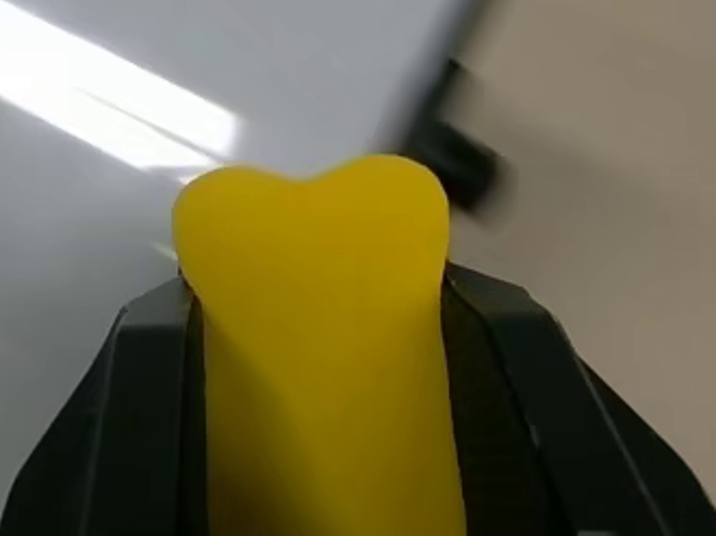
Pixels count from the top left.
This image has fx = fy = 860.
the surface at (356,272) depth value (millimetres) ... 94
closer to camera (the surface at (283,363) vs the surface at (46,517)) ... surface at (46,517)
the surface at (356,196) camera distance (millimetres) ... 98
